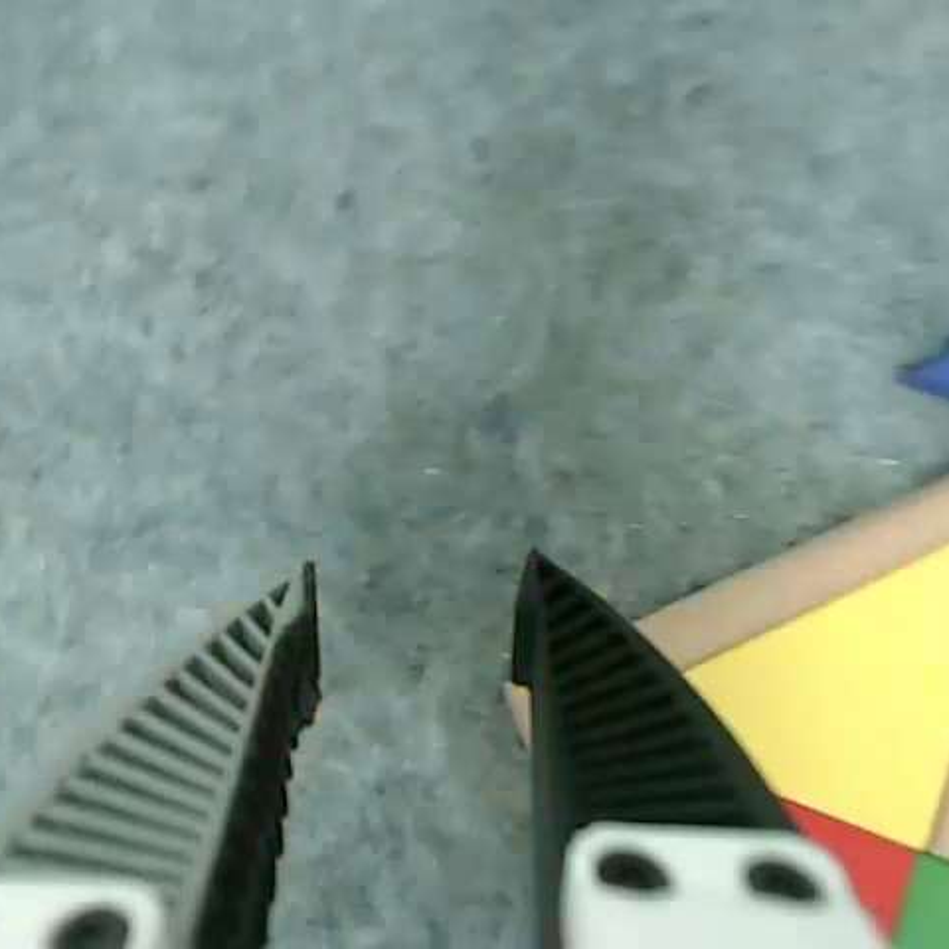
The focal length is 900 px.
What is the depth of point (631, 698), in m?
0.10
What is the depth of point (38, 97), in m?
0.16
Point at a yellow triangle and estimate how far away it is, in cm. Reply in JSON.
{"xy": [845, 700], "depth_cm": 15.7}
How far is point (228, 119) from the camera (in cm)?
16.0
